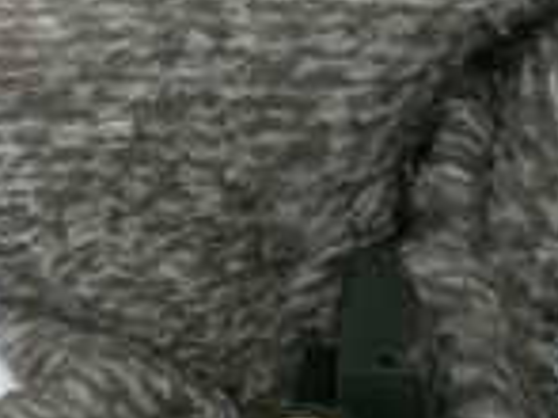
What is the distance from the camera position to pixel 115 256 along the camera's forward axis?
101 mm

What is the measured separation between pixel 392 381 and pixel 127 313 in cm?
4.1

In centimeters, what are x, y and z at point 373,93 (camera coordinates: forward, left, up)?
(9.0, -1.0, 1.3)

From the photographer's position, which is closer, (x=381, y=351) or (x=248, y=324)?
(x=381, y=351)

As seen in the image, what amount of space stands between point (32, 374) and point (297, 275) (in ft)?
0.11

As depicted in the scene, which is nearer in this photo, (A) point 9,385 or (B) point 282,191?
(B) point 282,191

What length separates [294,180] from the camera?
0.306 feet

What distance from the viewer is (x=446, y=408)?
7.4 cm

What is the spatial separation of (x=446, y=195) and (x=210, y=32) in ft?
0.11

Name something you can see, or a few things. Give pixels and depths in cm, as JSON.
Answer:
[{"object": "grey fuzzy cloth", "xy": [184, 115], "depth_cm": 9.8}]

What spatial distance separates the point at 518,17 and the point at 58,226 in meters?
0.06

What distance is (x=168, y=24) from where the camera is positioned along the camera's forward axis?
9.9 cm

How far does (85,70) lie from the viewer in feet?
0.34

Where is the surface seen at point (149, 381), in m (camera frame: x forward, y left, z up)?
(0.097, 0.014, -0.020)

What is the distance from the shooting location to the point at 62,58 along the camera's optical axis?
10.4cm

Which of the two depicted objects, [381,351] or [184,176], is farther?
[184,176]

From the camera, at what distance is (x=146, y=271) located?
100 mm

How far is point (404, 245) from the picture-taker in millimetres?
89
